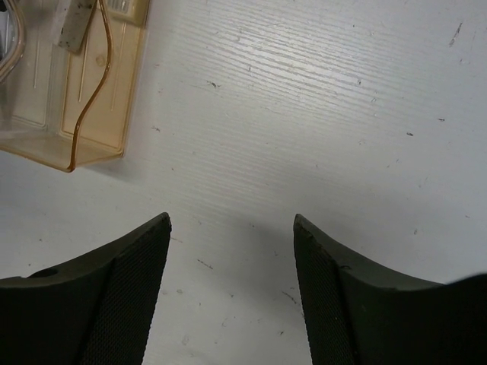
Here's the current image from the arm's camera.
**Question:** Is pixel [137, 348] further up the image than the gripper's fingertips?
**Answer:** no

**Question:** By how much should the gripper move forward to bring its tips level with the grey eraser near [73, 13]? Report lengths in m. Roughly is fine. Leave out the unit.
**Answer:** 0.17

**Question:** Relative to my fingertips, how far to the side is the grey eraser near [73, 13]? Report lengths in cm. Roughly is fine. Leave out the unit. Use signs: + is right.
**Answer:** -13

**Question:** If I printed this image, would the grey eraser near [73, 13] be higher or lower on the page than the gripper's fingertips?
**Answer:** higher

